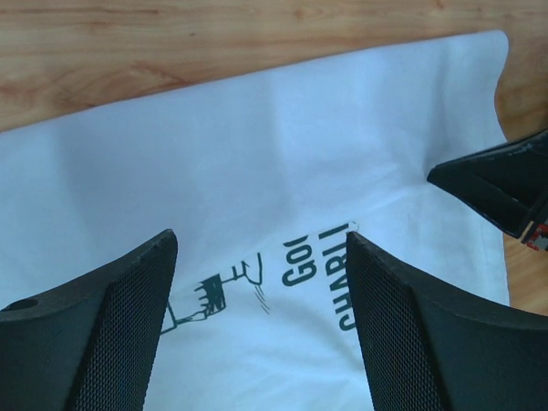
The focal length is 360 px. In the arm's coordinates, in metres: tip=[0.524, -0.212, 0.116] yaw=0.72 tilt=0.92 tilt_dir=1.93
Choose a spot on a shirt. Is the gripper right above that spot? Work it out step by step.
Shirt: pixel (265, 156)
Spot straight below the gripper: (201, 222)
Offset right in the picture ≈ 0.045 m
Offset up in the picture ≈ 0.045 m
Picture right, in the arm's axes = (cos(yaw), sin(yaw)) = (cos(0.72), sin(0.72)) = (0.752, 0.659)
Picture up, in the arm's axes = (-sin(yaw), cos(yaw)) = (-0.659, 0.752)
Move = offset right × picture right + offset up × picture up = 0.045 × (0.752, 0.659) + 0.045 × (-0.659, 0.752) = (0.004, 0.063) m
Target = tip + move = (0.524, -0.212) + (0.004, 0.063) = (0.528, -0.149) m
Distance to move = √(0.004² + 0.063²) = 0.063 m
Lined up (within 0.02 m)? 0.063 ≥ 0.02, so no
